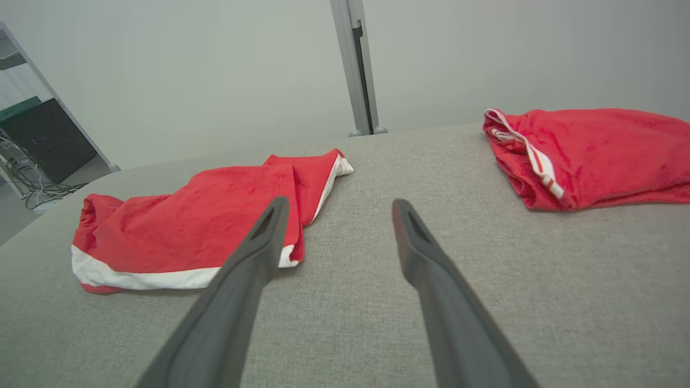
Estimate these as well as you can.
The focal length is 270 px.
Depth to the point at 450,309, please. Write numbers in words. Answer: Seven centimetres.
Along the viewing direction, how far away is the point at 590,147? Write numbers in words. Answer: Twenty-five centimetres.
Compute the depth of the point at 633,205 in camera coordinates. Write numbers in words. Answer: Twenty-two centimetres.
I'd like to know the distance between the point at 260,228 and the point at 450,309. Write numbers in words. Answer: Six centimetres.
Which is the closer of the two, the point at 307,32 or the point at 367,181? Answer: The point at 367,181.
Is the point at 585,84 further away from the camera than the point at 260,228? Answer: Yep.
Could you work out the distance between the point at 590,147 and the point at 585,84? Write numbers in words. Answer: Forty-six centimetres.
